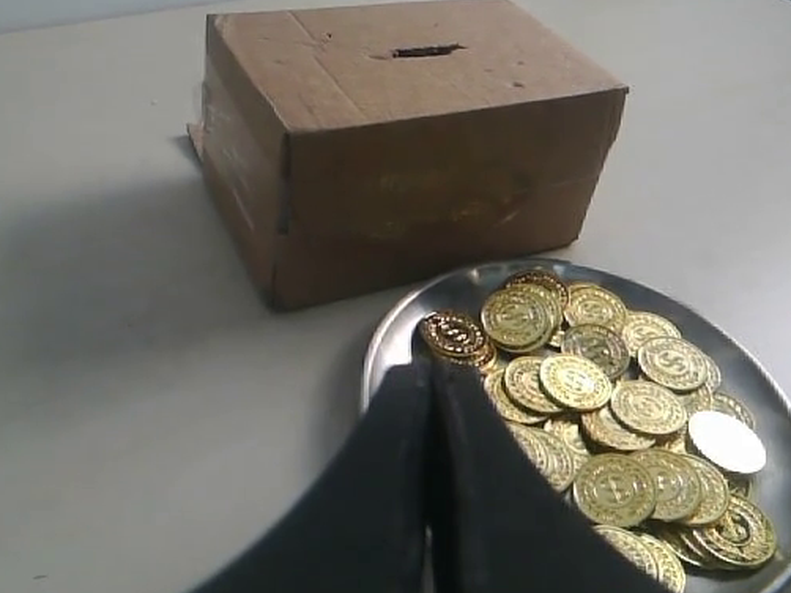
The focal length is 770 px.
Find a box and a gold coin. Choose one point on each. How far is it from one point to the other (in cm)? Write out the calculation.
Box: at (393, 144), depth ≈ 36.1 cm
Gold coin: at (575, 382), depth ≈ 37.1 cm
Difference across the image ≈ 14.2 cm
Depth difference = 37.1 - 36.1 = 1.0 cm
Total distance = √(difference across the image² + depth difference²) = √(14.2² + 1.0²) = 14.2 cm
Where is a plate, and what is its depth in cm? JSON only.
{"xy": [788, 496], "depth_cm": 33.4}
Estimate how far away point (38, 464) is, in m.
0.31
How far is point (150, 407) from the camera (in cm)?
33.7
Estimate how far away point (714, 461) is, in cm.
34.2
